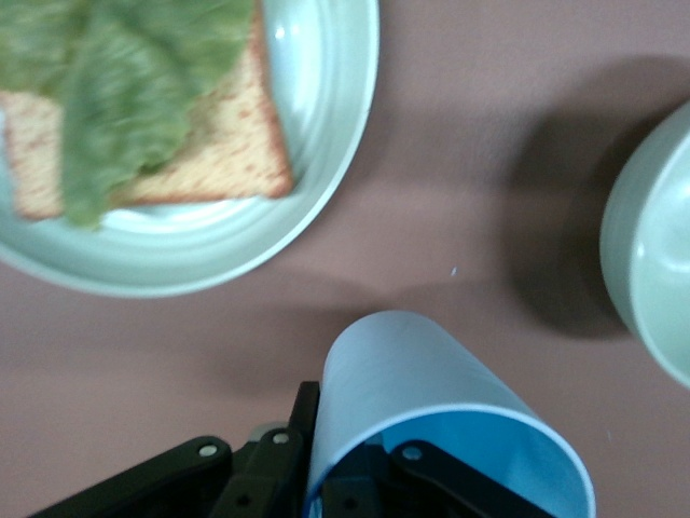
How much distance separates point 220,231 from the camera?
0.624ft

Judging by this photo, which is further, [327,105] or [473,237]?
[473,237]

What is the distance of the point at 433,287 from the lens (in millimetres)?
208

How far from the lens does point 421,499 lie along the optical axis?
103 mm

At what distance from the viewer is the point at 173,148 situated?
0.487 ft

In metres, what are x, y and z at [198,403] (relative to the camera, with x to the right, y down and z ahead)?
(-0.081, 0.076, 0.226)

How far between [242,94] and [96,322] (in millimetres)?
139

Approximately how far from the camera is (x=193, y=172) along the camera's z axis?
166 millimetres

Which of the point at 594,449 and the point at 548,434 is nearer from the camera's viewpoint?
the point at 548,434

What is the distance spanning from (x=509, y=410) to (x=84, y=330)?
205 millimetres

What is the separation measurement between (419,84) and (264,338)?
142 mm

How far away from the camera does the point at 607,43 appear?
0.577 ft

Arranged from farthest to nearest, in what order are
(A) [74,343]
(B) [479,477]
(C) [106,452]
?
(C) [106,452] → (A) [74,343] → (B) [479,477]

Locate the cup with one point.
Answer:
[431, 417]

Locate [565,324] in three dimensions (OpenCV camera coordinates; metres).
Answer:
(0.112, 0.031, 0.215)

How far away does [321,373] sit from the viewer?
222 mm

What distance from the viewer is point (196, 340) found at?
21.5 cm

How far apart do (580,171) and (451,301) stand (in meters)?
0.09
